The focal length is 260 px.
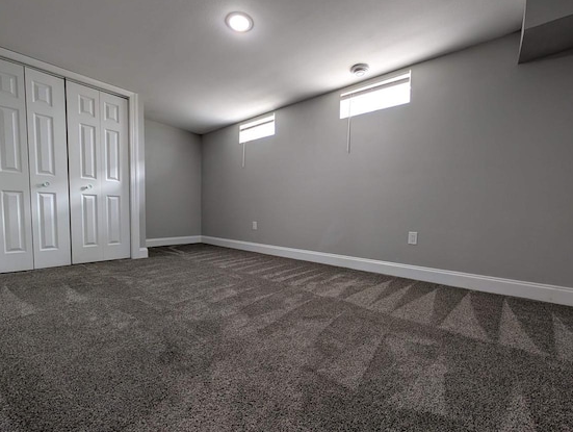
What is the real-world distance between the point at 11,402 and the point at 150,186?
12.8 feet

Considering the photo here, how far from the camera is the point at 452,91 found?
2.37m

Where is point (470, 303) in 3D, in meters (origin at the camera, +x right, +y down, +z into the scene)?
(1.35, 0.65, 1.90)

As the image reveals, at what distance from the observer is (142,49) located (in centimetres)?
238

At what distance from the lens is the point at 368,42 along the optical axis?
7.37 ft

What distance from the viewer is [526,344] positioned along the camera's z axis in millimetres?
1313

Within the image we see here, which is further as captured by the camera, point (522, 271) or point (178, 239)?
point (178, 239)

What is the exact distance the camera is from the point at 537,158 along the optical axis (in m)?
2.03

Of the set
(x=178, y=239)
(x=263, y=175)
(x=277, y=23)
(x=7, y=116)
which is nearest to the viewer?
(x=277, y=23)

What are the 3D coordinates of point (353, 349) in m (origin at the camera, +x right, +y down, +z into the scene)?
(0.32, 0.64, 1.20)

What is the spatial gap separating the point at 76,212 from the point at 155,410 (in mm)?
2910

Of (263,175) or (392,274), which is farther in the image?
(263,175)

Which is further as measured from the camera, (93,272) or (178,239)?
(178,239)

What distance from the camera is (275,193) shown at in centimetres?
377

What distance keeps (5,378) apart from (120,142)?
116 inches

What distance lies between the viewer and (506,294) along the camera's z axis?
2093 millimetres

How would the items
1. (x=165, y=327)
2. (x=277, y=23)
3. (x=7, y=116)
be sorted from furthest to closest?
(x=7, y=116) → (x=277, y=23) → (x=165, y=327)

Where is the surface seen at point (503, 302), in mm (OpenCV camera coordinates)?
(1613, 649, 1925)

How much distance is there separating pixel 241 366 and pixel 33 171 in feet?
9.83

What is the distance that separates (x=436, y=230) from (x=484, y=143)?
0.81 m

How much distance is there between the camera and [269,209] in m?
3.84

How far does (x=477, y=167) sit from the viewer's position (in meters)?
2.25

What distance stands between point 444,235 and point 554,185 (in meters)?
0.79
